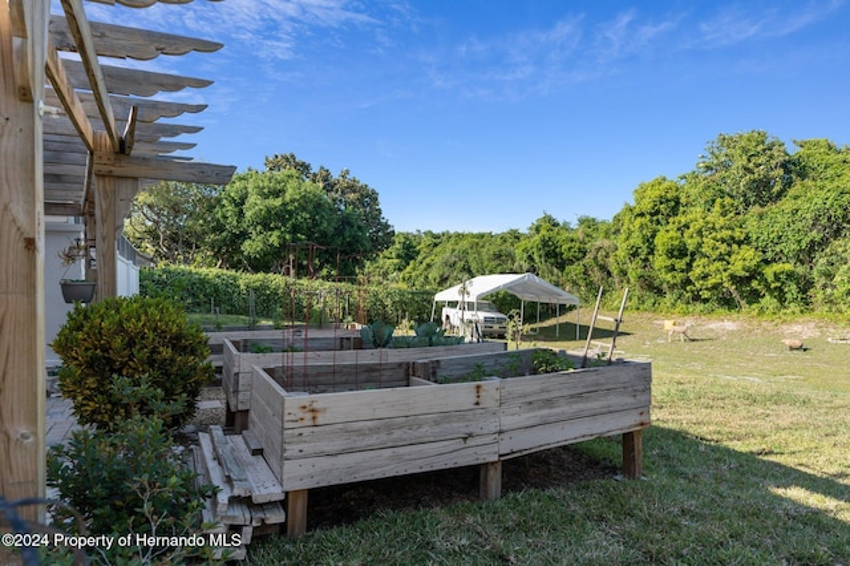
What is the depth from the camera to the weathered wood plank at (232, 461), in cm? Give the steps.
Edges: (213, 425), (245, 496)
Actual size across the view: about 40.6 cm
Size in the image = sqrt((245 - 213)^2 + (496 - 425)^2) = 78 px
Focal length: about 500 px
Depth = focal length * actual size / size in the image = 500 * 40.6 / 78 = 260.3 cm
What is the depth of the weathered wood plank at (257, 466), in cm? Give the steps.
Edges: (241, 435), (268, 502)
Actual size across the view: about 36.0 cm
Size in the image = sqrt((268 - 241)^2 + (502 - 435)^2) = 72 px
Depth = focal length * actual size / size in the image = 500 * 36.0 / 72 = 250.0 cm
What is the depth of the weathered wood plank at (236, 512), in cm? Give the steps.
Edges: (216, 514), (250, 514)
Actual size across the view: about 15.1 cm
Size in the image = 250 - 216 = 34 px
Depth = focal length * actual size / size in the image = 500 * 15.1 / 34 = 222.1 cm
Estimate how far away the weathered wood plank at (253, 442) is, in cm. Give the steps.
Edges: (245, 430), (259, 455)
Actual size across the view: about 16.7 cm
Size in the image = sqrt((259 - 245)^2 + (455 - 430)^2) = 29 px
Depth = focal length * actual size / size in the image = 500 * 16.7 / 29 = 287.9 cm
